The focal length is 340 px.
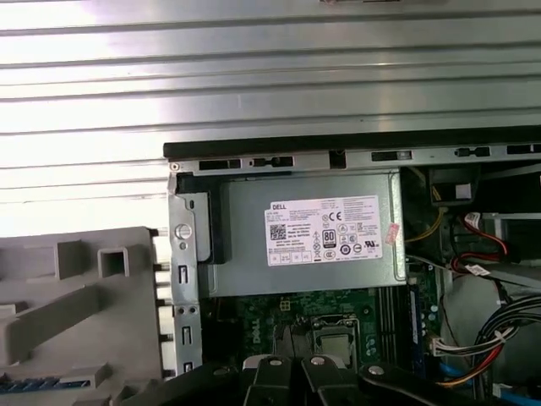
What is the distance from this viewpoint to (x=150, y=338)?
0.37 m

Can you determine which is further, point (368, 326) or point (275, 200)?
point (368, 326)

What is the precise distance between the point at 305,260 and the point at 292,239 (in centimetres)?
1.6

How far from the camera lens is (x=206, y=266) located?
0.22m

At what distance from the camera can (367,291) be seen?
36.6cm

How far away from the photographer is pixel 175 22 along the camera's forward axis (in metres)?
0.38

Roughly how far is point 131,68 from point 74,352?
0.32m

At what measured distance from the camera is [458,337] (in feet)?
1.27

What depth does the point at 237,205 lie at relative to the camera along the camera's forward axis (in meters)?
0.22

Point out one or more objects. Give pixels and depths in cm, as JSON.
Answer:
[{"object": "blue strip", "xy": [42, 385], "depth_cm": 34.4}]

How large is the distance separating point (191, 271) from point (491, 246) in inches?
11.69

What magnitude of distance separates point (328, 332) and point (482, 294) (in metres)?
0.19

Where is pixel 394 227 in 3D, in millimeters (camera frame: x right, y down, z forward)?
(84, 13, 226)

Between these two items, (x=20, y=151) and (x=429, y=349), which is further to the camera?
(x=20, y=151)

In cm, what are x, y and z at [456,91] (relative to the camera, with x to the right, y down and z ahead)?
(21.8, -13.5, 38.8)

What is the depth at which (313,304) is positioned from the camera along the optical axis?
0.36 meters

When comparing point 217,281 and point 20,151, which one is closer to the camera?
point 217,281

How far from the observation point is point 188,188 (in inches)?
8.40
